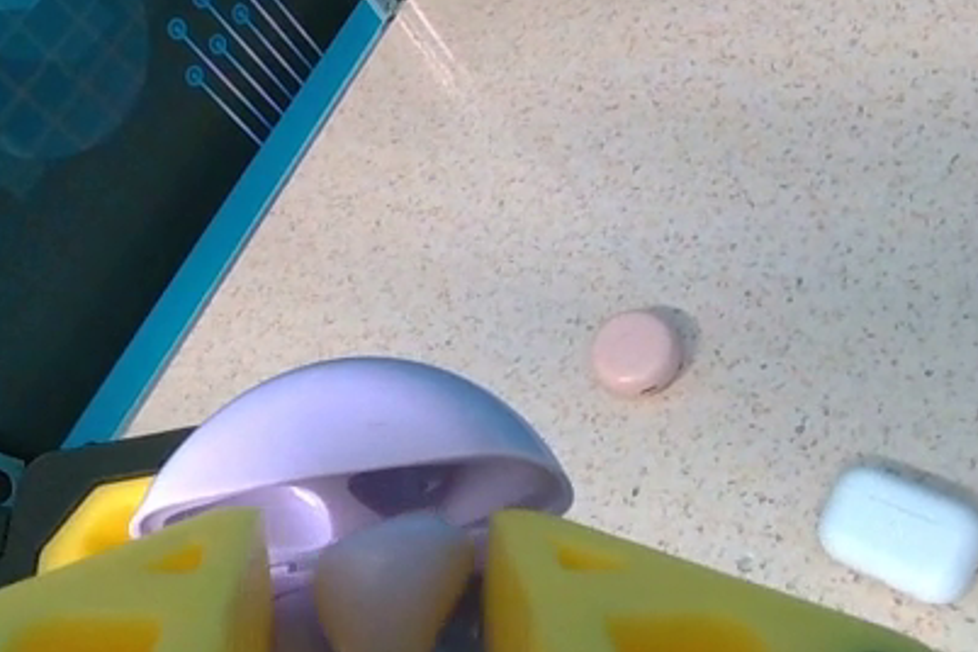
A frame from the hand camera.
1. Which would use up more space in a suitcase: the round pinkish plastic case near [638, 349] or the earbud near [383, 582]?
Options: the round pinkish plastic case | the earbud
the round pinkish plastic case
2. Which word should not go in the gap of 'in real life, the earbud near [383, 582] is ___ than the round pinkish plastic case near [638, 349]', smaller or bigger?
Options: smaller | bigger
bigger
